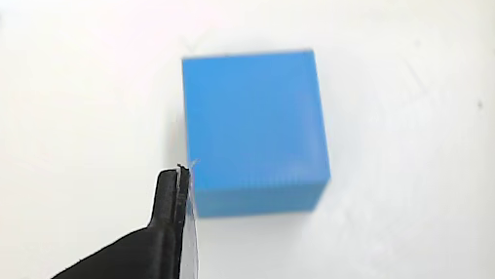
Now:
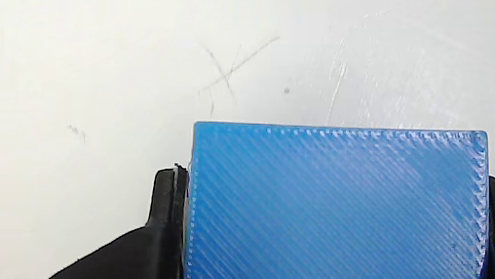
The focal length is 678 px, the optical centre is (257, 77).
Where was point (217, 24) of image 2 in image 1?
[168, 29]
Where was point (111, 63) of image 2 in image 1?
[115, 54]
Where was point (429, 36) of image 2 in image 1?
[279, 21]
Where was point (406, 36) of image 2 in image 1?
[267, 22]
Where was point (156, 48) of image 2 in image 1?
[138, 44]
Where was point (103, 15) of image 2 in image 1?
[107, 31]
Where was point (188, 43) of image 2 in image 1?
[154, 39]
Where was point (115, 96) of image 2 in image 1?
[119, 70]
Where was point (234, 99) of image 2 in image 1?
[180, 64]
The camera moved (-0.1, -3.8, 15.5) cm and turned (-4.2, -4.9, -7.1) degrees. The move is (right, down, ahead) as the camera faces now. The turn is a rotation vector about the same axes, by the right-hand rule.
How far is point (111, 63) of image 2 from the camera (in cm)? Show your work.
Same point in image 1: (115, 54)
Lens distortion: small
Without the rotation = (115, 54) rotated by (4.2, 4.9, 7.1) degrees = (181, -9)
Shift in y = -9 - 63 = -72 px
Pixels from centre = -9 - 77 = -86 px
Depth = (focal length * move down - pixels from centre * move ahead) / shift = (678 * (-3.8) - (-86) * 15.5) / (-72) = (-2576.4 - (-1333)) / (-72) = -1243.4 / (-72) = 17.3 cm
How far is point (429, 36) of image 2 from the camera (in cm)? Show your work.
Same point in image 1: (279, 21)
Lens distortion: too large to triangulate
Depth by eye ≈ 16.9 cm
